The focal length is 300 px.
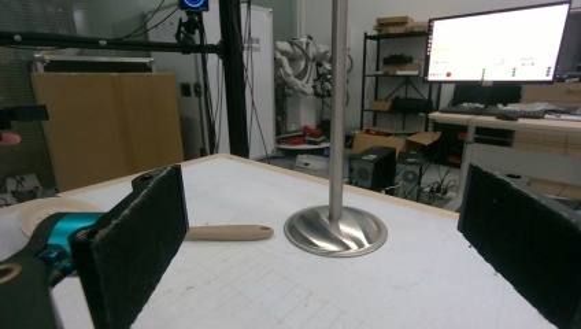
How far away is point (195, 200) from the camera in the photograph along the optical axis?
54.2 centimetres

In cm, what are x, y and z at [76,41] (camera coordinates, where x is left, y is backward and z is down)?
(82.5, -113.9, -47.1)

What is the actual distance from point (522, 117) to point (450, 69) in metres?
0.477

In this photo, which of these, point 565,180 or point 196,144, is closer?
point 565,180

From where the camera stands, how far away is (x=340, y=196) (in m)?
0.416

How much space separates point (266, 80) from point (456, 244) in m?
2.584

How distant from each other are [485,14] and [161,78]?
6.440 feet

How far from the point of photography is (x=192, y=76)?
7.531 feet

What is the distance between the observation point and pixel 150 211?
7.0cm

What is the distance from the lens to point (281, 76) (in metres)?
3.105

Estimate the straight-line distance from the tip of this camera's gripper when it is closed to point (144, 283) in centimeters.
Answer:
6.5

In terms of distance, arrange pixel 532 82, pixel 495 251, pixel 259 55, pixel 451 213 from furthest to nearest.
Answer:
pixel 259 55, pixel 532 82, pixel 451 213, pixel 495 251

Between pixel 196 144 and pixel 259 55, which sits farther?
pixel 259 55

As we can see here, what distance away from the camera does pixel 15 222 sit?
0.474 meters

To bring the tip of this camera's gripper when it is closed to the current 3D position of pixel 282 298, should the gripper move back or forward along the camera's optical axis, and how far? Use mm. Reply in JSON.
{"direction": "forward", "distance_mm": 190}

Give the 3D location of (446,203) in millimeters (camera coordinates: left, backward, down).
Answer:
(-998, -1901, 254)

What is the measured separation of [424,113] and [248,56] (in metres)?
1.711

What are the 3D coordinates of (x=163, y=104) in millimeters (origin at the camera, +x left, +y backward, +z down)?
(886, -2081, -414)

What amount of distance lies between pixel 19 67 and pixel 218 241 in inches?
99.94

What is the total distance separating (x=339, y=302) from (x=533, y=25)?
68.01 inches

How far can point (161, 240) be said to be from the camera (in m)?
0.073

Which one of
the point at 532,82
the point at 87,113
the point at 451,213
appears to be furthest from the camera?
the point at 87,113

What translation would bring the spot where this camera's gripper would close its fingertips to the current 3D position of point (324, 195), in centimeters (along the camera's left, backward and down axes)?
(-5.4, -44.7, 5.2)

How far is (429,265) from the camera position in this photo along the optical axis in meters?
0.350

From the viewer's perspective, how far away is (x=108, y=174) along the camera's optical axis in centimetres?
191.6

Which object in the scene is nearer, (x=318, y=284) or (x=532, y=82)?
(x=318, y=284)

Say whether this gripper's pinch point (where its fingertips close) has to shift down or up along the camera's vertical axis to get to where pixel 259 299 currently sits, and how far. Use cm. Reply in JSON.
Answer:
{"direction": "down", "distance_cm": 13.1}
